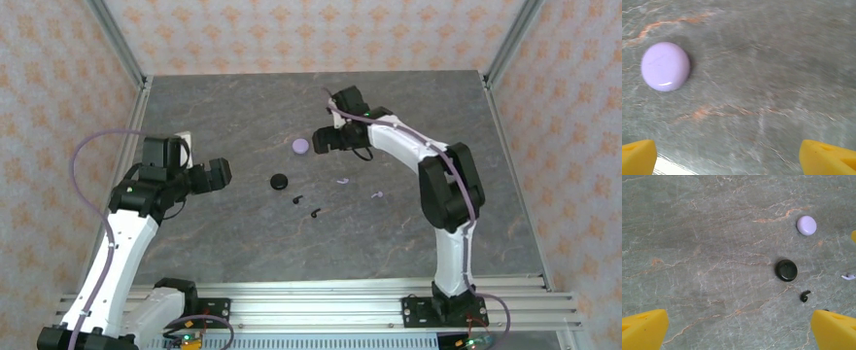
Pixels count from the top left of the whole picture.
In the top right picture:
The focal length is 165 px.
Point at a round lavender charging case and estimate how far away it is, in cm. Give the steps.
Pixel: (665, 66)
Endpoints: (640, 66), (690, 66)
Apparent size = 690 − 640 = 50 px
True size ≈ 4.9 cm
Distance = focal length × true size ÷ apparent size = 165 × 4.9 ÷ 50 = 16.2 cm
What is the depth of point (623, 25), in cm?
19.4
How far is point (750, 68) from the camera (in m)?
0.16
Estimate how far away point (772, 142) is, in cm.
15.3
